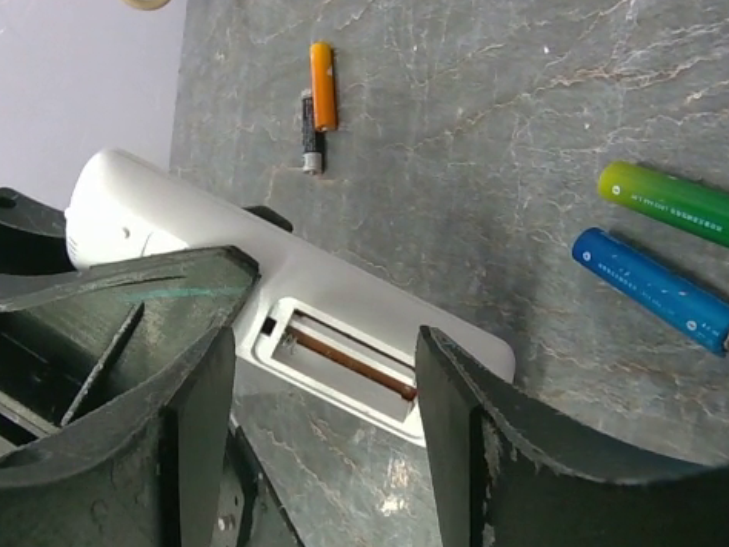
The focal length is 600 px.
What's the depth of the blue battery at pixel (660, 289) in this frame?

5.4 inches

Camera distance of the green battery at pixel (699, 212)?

5.1 inches

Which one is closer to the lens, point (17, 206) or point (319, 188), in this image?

point (17, 206)

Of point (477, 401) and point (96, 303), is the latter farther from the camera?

yes

